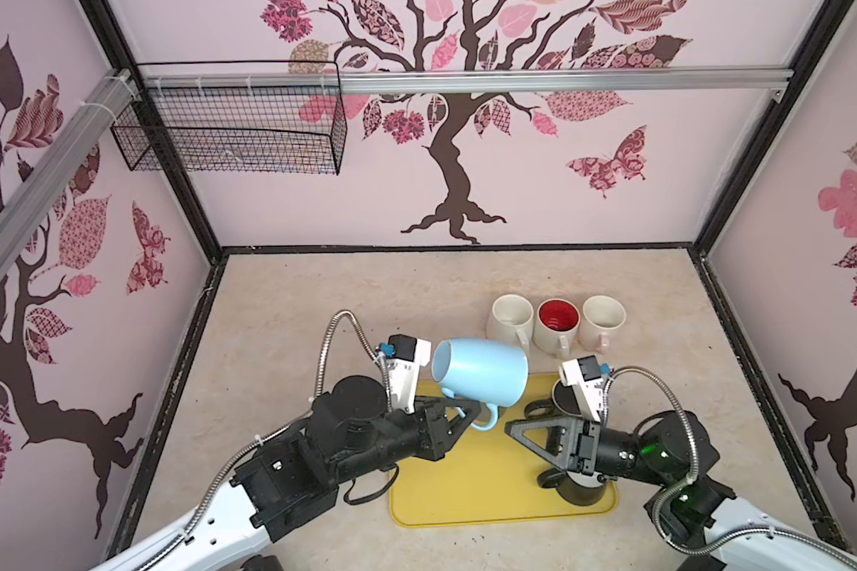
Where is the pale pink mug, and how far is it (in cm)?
(603, 316), 101.5 cm
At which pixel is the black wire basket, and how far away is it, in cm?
(194, 112), 96.1 cm
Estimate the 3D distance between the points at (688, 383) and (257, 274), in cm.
95.5
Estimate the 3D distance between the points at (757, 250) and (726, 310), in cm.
14.8
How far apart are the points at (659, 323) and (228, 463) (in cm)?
91.2
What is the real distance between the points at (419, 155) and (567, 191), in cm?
35.1
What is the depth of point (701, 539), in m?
0.59
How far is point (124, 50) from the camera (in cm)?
87.8
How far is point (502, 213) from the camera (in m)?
1.23
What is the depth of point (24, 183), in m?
0.70
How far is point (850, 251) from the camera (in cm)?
84.2
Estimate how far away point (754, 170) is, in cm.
108.3
